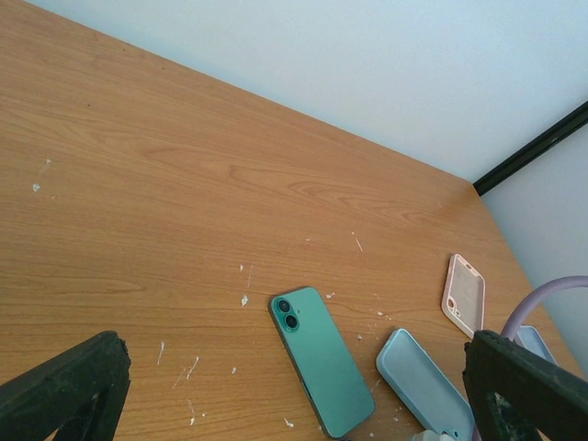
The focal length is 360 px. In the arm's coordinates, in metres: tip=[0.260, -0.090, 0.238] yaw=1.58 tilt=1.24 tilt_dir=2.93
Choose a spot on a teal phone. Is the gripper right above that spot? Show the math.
Teal phone: pixel (337, 390)
Where the gripper would land: below the picture
Offset right in the picture ≈ 0.187 m
Offset up in the picture ≈ 0.078 m
Picture right, in the arm's axes = (cos(yaw), sin(yaw)) = (cos(1.58), sin(1.58)) = (-0.009, 1.000)
Picture up, in the arm's axes = (-sin(yaw), cos(yaw)) = (-1.000, -0.009)
Move = offset right × picture right + offset up × picture up = 0.187 × (-0.009, 1.000) + 0.078 × (-1.000, -0.009) = (-0.080, 0.186) m
New position = tip + move = (0.260, -0.090) + (-0.080, 0.186) = (0.180, 0.096) m
Length of the move = √((-0.080)² + 0.186²) = 0.202 m
Lined up (within 0.02 m)? 0.202 ≥ 0.02, so no
